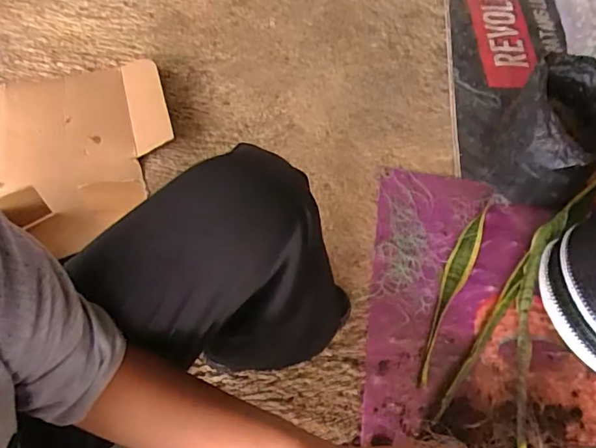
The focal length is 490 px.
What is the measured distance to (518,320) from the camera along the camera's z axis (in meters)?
0.784

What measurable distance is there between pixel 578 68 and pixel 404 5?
43.2 cm

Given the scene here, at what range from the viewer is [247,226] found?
0.372 m

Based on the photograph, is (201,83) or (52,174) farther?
(201,83)

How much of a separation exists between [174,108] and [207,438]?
0.750 m

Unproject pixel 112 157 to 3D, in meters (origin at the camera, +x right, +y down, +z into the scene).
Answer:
(-0.335, -0.120, 0.883)

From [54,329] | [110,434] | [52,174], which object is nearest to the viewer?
[54,329]

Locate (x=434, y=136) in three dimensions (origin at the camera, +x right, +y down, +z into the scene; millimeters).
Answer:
(273, -175, 977)

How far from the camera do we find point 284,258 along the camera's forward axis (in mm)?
376

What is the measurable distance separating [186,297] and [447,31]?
982mm

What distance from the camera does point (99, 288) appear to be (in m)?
0.372

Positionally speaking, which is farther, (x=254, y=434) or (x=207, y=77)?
(x=207, y=77)

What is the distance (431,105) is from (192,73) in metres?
0.502

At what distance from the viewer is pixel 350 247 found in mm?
855

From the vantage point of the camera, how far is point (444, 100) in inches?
40.13

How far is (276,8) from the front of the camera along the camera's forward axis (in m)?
1.129

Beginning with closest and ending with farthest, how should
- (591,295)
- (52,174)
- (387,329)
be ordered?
(591,295), (387,329), (52,174)

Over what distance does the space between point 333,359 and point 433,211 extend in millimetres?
326

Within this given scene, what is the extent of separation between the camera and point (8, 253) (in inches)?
11.34

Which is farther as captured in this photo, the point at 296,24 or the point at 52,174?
the point at 296,24

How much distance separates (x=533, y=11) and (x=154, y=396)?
117.9cm

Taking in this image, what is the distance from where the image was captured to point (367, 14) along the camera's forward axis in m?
1.123

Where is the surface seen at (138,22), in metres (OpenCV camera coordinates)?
(-0.355, -0.449, 1.086)
